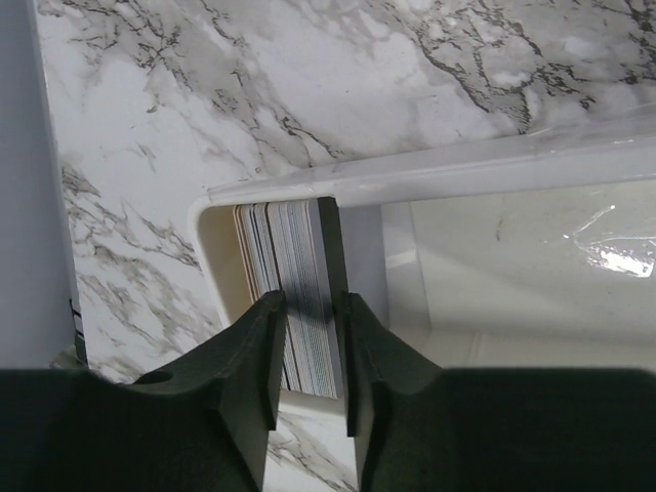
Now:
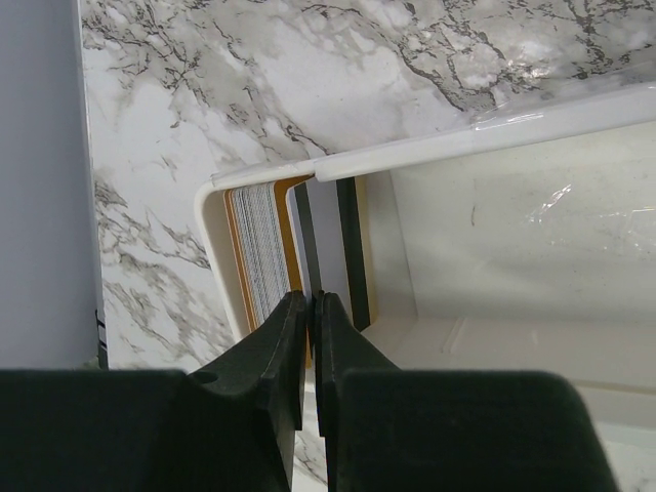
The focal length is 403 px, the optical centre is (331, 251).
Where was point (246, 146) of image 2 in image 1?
[236, 137]
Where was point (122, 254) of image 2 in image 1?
[97, 246]
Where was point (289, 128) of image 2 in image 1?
[285, 120]
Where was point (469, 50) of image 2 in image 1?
[501, 43]
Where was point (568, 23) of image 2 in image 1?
[621, 17]
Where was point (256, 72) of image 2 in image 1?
[247, 54]
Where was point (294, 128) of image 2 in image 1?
[291, 121]
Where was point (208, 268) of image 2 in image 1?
[195, 266]
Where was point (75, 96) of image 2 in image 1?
[31, 67]
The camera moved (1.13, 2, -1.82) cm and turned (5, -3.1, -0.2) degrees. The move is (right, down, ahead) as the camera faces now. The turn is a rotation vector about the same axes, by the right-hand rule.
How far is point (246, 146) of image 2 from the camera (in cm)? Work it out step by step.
Match in image 1: (236, 137)
Lens distortion: small
Corrected for the turn = (236, 137) rotated by (-5, 3.1, 0.2) degrees = (261, 175)
Parallax in y = 175 - 146 = 29 px
Pixels from centre = 175 - 251 = -76 px
Depth = (focal length · move down - pixels from centre · move ahead) / parallax = (403 · 2 - (-76) · (-1.82)) / 29 = (806 - 138.32) / 29 = 667.68 / 29 = 23.0 cm
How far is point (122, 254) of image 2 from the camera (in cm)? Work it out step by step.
Match in image 1: (97, 246)
Lens distortion: small
Corrected for the turn = (97, 246) rotated by (-5, 3.1, 0.2) degrees = (125, 280)
Parallax in y = 280 - 254 = 26 px
Pixels from centre = 280 - 251 = 29 px
Depth = (focal length · move down - pixels from centre · move ahead) / parallax = (403 · 2 - 29 · (-1.82)) / 26 = (806 - (-52.78)) / 26 = 858.78 / 26 = 33.0 cm
